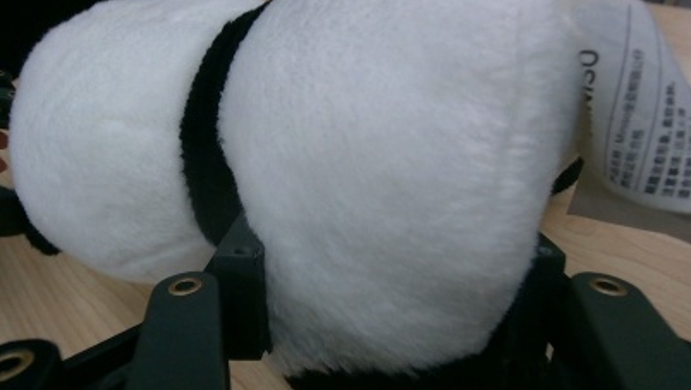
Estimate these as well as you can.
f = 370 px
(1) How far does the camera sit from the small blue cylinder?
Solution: not in frame
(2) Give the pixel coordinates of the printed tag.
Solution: x=638, y=121
